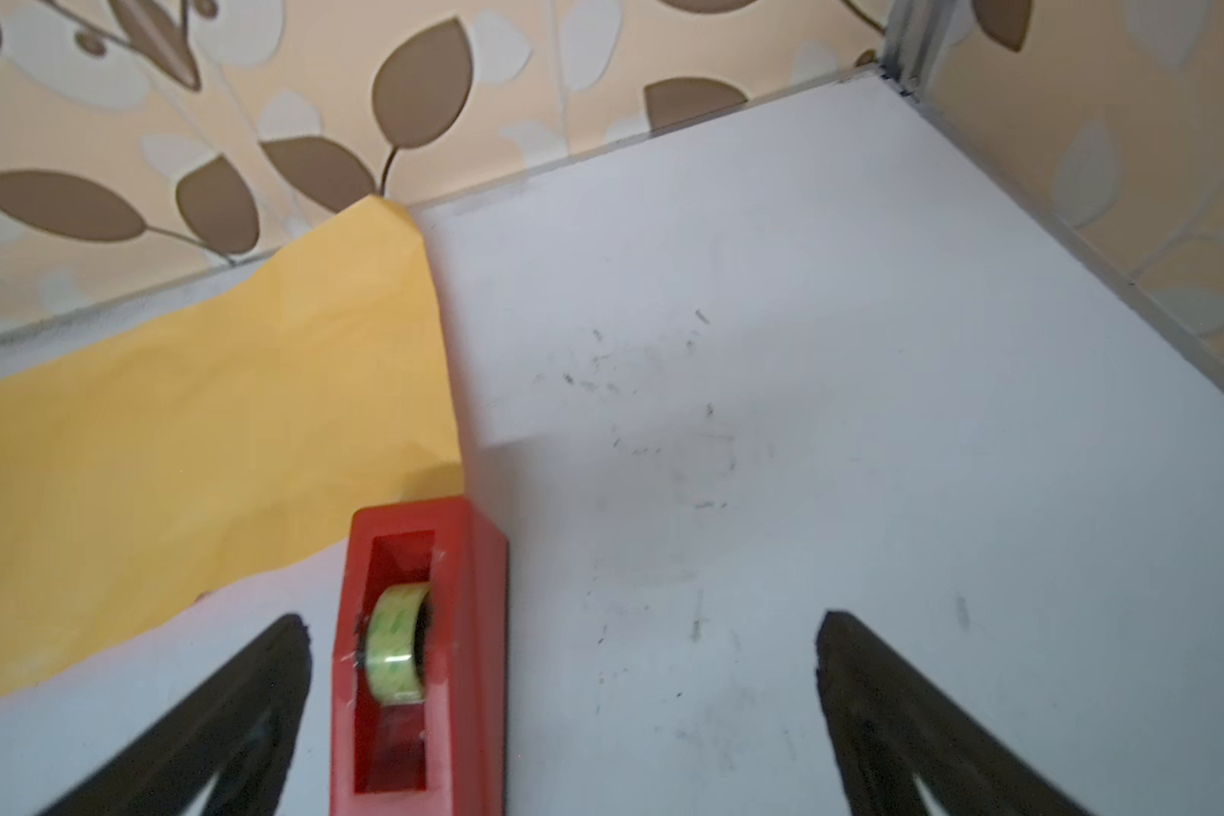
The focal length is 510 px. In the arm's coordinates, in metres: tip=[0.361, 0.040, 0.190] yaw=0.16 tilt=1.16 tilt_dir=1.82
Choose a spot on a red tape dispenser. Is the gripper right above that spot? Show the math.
Red tape dispenser: pixel (417, 658)
Where the gripper would land: (641, 732)
Error right in the image ≈ -0.080 m
Error up in the image ≈ 0.020 m
Image right, in the arm's axes = (cos(yaw), sin(yaw)) = (cos(0.16), sin(0.16)) = (0.987, 0.159)
Image up, in the arm's axes = (-sin(yaw), cos(yaw)) = (-0.159, 0.987)
Move = error right · image right + error up · image up = -0.080 · (0.987, 0.159) + 0.020 · (-0.159, 0.987) = (-0.082, 0.007) m
New position = tip + move = (0.361, 0.040) + (-0.082, 0.007) = (0.279, 0.047) m
Length of the move = √((-0.082)² + 0.007²) = 0.082 m
Lined up (within 0.02 m)? 0.082 ≥ 0.02, so no
